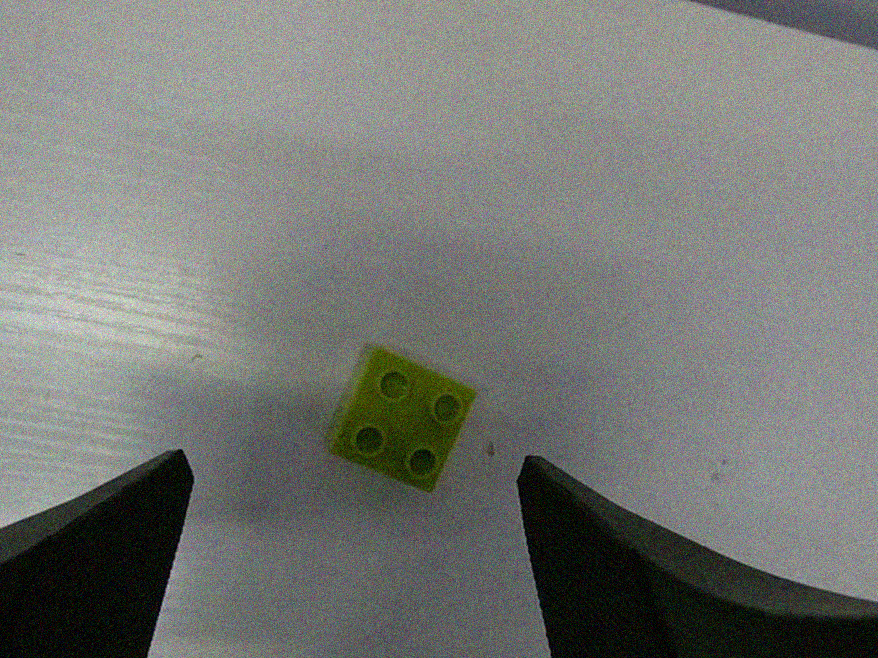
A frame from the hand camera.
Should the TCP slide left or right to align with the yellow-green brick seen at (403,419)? Right
